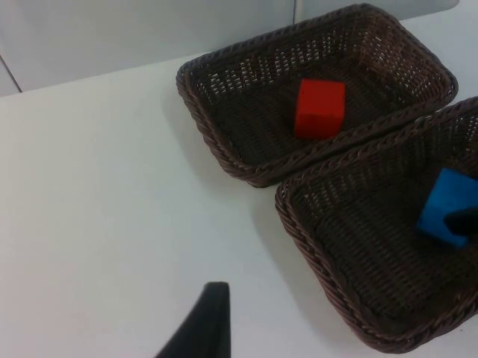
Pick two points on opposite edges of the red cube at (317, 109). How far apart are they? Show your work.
Physical size ≈ 5.3 cm
Endpoints: (296, 107), (344, 112)
Apparent size = √((344 - 296)² + (112 - 107)²) = 48 px
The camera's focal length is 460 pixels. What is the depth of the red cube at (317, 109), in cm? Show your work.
Depth = focal length · physical size / apparent size = 460 · 5.3 / 48 = 50.8 cm
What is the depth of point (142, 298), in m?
0.46
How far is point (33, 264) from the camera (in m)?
0.49
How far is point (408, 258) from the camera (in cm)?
46.4
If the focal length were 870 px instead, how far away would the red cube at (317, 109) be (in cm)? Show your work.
Depth = focal length · physical size / apparent size = 870 · 5.3 / 48 = 96.1 cm
